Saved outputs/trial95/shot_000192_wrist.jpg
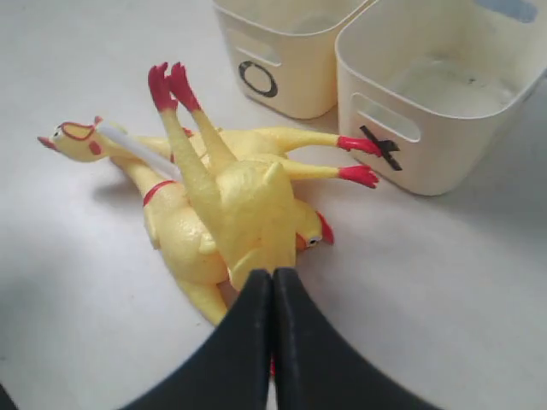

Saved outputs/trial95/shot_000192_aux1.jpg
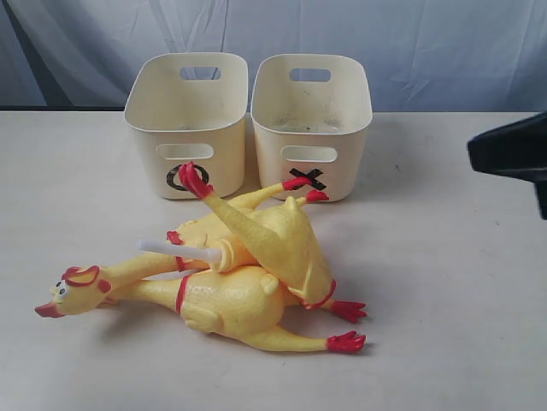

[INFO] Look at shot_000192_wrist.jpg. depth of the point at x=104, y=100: 24.4 inches.
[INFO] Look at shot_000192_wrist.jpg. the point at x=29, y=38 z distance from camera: 28.5 inches.
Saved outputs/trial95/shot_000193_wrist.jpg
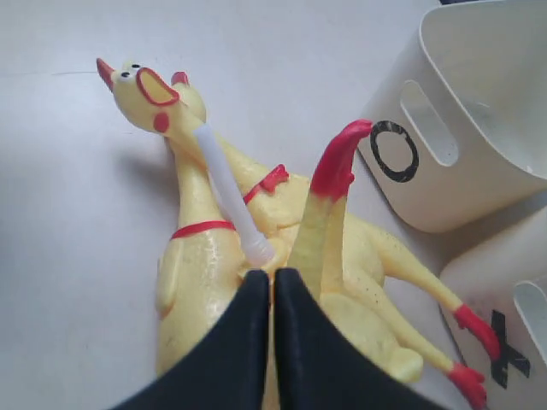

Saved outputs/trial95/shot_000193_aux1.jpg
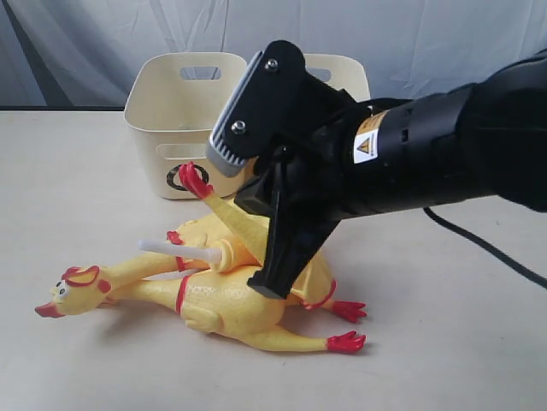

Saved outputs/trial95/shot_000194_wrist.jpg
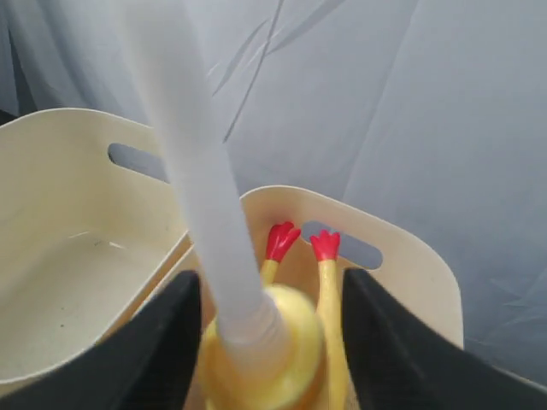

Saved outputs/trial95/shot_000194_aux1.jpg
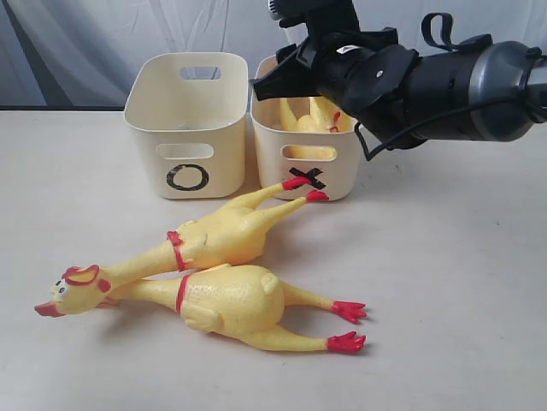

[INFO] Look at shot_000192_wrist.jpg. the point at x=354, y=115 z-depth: 17.6 inches.
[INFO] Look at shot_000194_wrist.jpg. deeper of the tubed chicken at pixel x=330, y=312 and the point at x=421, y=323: The tubed chicken at pixel x=330, y=312.
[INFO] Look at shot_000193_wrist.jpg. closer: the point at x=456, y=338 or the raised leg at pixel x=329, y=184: The raised leg at pixel x=329, y=184.
